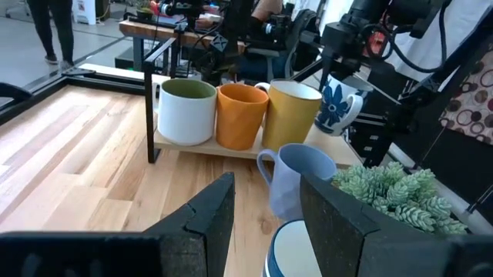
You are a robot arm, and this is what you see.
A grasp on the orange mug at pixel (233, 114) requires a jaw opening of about 0.076 m.
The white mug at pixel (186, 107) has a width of 0.097 m.
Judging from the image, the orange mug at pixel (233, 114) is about 0.121 m long.
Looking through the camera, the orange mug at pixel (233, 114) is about 0.407 m away.
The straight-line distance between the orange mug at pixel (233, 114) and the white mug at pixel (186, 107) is 0.076 m.
